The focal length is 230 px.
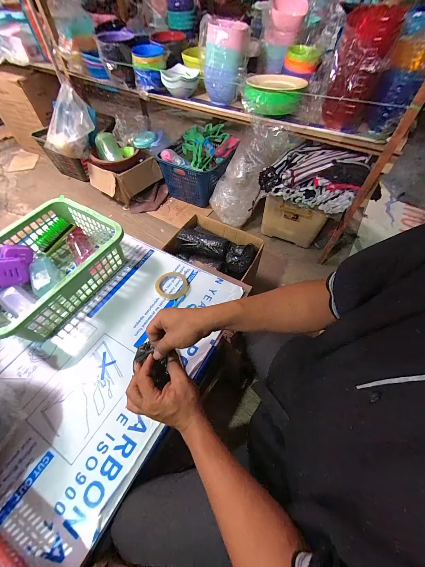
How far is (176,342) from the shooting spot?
334mm

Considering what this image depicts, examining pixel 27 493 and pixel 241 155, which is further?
pixel 241 155

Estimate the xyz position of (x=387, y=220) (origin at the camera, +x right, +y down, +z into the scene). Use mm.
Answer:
(1228, -445, 1592)

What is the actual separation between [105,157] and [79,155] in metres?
0.151

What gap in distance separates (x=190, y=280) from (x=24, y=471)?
0.566 meters

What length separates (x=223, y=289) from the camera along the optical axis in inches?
28.29

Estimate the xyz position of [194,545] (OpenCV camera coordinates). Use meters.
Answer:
(-0.030, 0.445, 0.386)

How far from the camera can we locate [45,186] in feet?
5.502

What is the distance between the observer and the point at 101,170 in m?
1.465

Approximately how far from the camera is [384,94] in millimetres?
767

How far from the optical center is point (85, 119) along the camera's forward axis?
127.5 cm

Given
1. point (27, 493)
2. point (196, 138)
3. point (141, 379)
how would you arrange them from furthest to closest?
point (196, 138) > point (27, 493) > point (141, 379)

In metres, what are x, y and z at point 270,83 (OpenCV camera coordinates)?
(0.257, -0.886, 1.003)

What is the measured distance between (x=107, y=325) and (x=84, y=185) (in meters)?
1.478

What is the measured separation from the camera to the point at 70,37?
1.064 meters

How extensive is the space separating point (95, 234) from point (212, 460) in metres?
0.750

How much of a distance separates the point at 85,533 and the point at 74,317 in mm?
472

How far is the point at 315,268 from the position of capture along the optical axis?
134.1cm

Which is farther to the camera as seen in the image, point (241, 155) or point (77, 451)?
point (241, 155)

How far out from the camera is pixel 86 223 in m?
0.755

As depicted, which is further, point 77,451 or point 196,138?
point 196,138

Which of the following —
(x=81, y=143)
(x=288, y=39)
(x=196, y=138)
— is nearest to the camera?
(x=288, y=39)

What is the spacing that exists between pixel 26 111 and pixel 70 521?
2143mm
